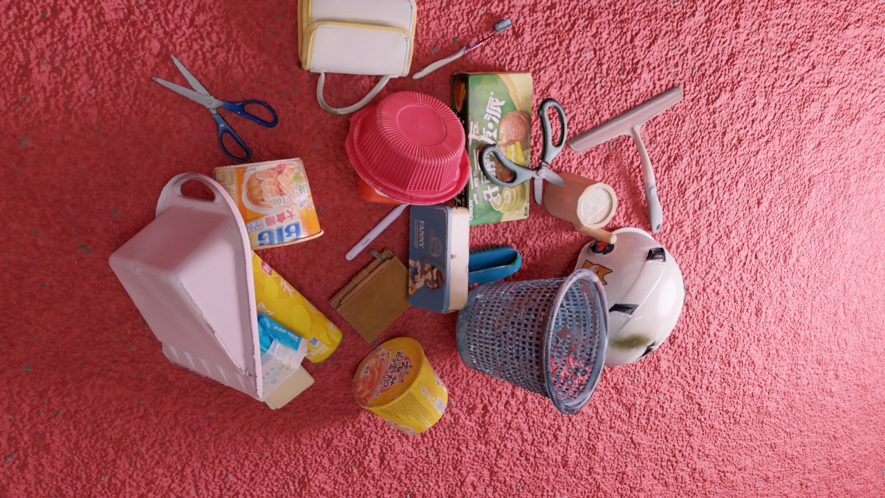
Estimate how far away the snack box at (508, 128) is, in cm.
102.0
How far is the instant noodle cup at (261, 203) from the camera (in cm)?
88.2
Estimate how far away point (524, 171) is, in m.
0.993
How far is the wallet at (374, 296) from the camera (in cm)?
103.5
